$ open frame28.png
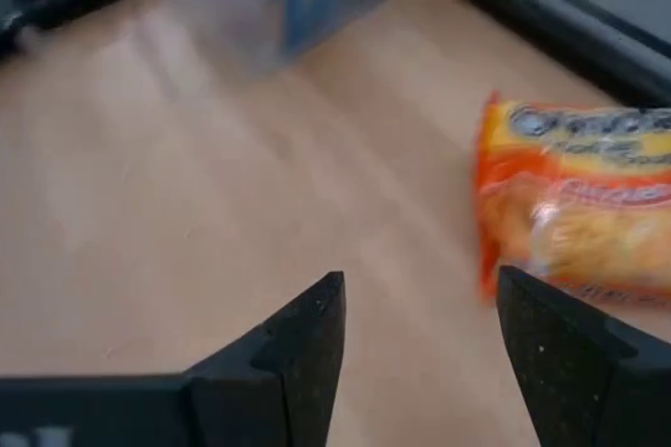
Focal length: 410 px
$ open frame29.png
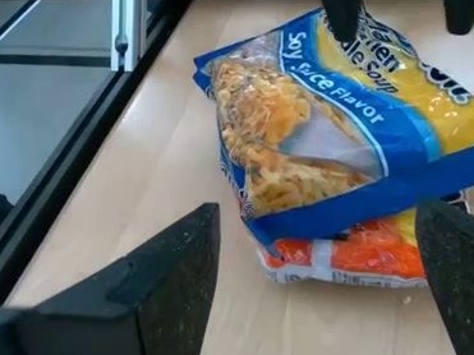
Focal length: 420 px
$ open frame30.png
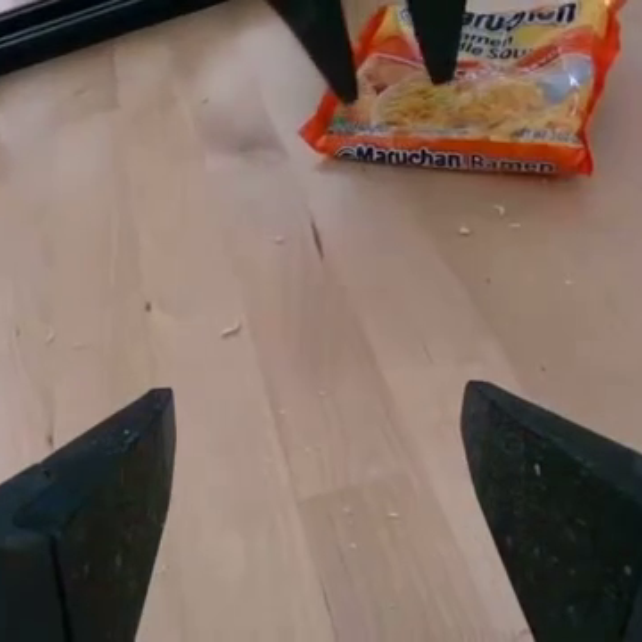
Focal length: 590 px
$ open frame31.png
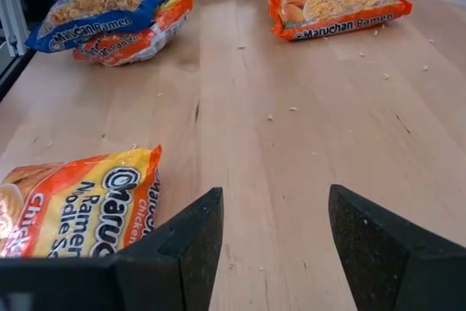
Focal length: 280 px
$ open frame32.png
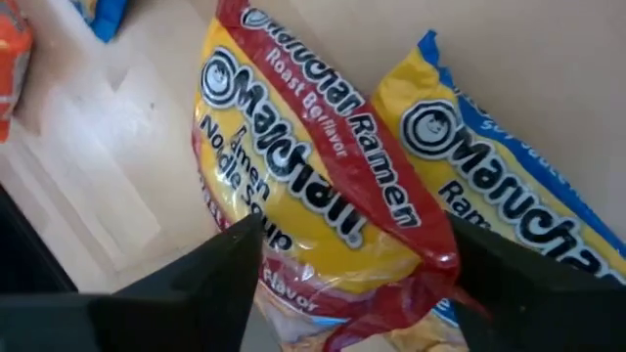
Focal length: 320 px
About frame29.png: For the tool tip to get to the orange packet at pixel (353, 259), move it 18 millimeters to the right, 35 millimeters down and 35 millimeters forward.
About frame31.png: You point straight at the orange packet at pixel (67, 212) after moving 110 millimeters to the left and 27 millimeters down.
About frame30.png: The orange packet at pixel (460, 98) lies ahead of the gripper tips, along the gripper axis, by 217 millimeters.
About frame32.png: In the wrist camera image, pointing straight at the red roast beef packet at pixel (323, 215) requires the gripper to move up.
